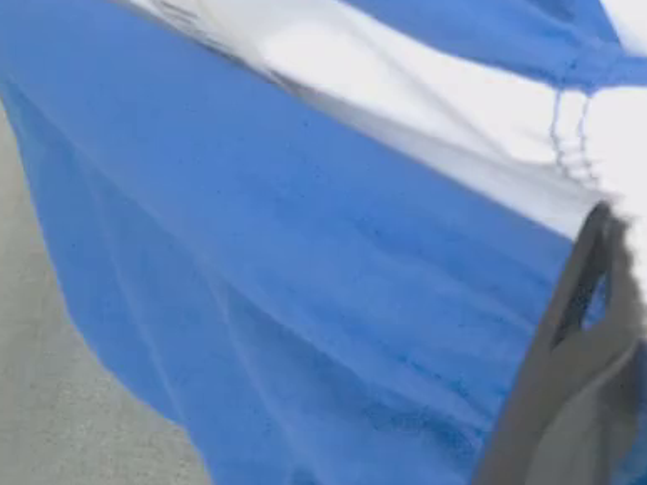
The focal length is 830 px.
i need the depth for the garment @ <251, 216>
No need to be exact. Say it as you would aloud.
sixteen centimetres

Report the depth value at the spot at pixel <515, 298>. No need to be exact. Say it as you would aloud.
thirteen centimetres

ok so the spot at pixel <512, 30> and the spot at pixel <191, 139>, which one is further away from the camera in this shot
the spot at pixel <191, 139>

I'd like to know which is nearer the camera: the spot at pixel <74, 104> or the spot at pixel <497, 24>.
the spot at pixel <497, 24>

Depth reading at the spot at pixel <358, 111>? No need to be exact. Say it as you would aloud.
fourteen centimetres

